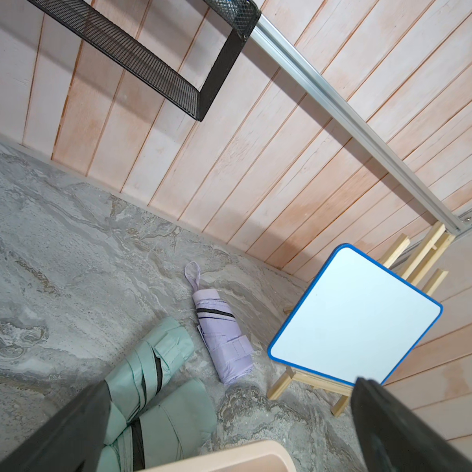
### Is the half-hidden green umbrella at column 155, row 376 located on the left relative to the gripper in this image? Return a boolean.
true

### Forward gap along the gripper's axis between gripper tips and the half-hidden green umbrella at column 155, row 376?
about 17.4 centimetres

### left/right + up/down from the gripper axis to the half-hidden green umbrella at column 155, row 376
left: 9.9 centimetres and down: 21.7 centimetres

